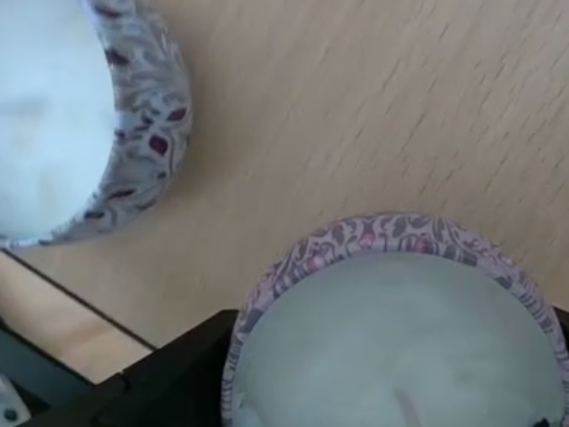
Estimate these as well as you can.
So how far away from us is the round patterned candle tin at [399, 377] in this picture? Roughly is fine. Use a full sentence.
From the viewpoint of this photo, the round patterned candle tin at [399, 377] is 85 mm away.
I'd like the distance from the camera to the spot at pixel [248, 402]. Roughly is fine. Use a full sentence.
Measured from the camera, the spot at pixel [248, 402] is 87 mm away.
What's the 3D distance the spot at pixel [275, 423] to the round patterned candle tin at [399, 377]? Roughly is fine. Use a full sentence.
The distance separating the spot at pixel [275, 423] and the round patterned candle tin at [399, 377] is roughly 24 mm.
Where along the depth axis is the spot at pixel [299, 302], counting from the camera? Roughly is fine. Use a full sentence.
From the viewpoint of this photo, the spot at pixel [299, 302] is 87 mm away.
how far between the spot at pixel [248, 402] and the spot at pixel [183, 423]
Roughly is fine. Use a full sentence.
The direct distance between the spot at pixel [248, 402] and the spot at pixel [183, 423] works out to 15 mm.
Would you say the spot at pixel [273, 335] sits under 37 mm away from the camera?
No.
